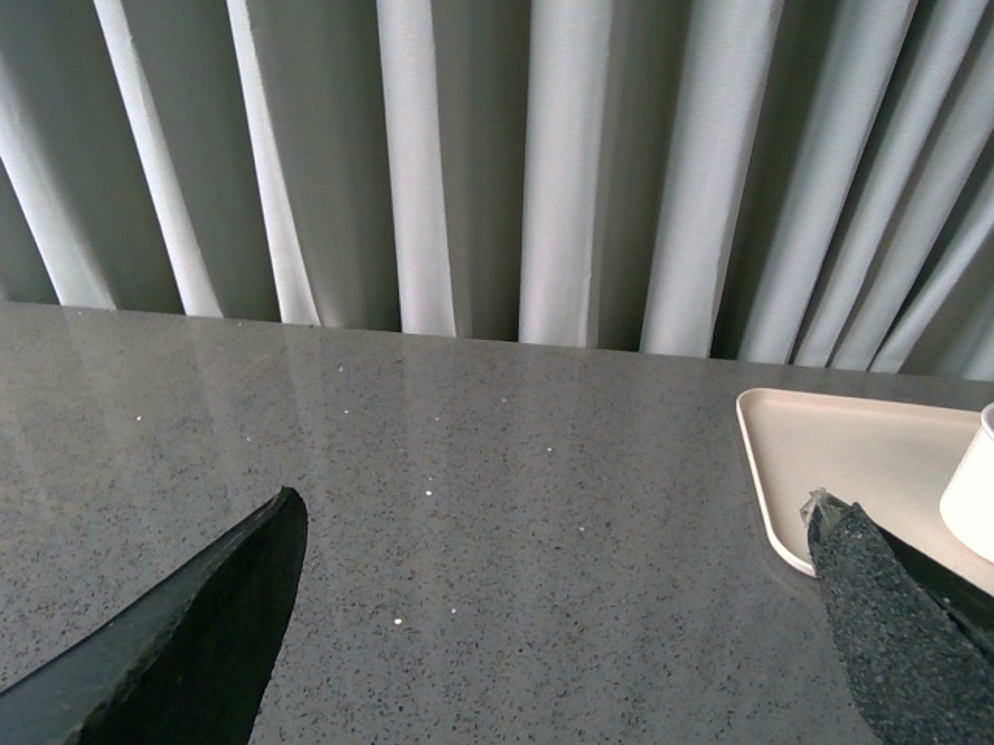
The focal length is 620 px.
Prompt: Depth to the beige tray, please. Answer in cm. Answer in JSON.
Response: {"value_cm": 51}

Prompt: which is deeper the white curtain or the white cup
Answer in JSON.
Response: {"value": "white curtain"}

